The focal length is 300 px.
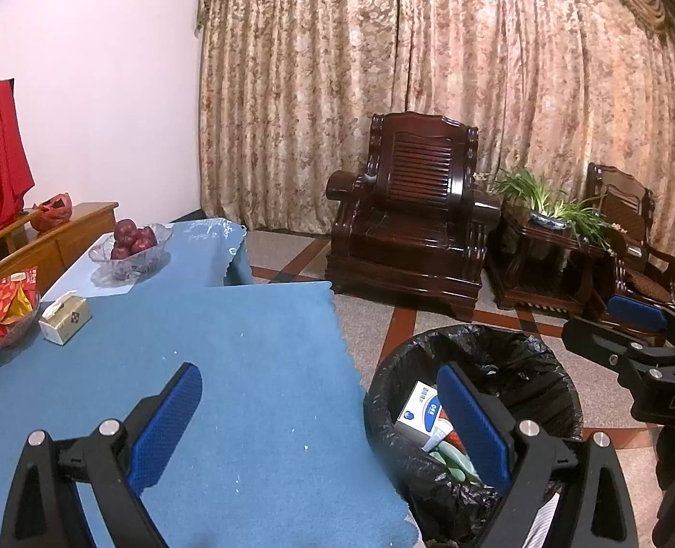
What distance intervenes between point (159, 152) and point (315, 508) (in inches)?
96.82

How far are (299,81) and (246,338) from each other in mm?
2121

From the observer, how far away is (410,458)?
0.28m

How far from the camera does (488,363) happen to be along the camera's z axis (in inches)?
19.11

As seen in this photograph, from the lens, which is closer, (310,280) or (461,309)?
(461,309)

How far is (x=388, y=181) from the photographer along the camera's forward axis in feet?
6.04

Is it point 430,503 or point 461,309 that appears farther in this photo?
point 461,309

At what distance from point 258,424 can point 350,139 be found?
2.05m

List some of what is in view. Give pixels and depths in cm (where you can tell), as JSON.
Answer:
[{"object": "plant stand", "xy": [546, 254], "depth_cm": 182.9}, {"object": "tissue box", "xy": [65, 317], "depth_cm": 42.4}, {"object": "blue tablecloth", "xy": [240, 380], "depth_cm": 41.7}, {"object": "wooden sideboard", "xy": [65, 229]}]

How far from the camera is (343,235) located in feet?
4.77

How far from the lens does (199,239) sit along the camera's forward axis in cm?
93.3

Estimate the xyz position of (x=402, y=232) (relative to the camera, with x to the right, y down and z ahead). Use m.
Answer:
(0.328, -0.209, 1.477)

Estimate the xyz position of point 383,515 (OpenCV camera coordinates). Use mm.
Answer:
(55, 261, 244)

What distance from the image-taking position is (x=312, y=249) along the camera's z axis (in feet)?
7.03

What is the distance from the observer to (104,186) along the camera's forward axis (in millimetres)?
1472

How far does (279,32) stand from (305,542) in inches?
106.36

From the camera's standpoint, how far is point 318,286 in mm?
651

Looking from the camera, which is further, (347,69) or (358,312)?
(347,69)
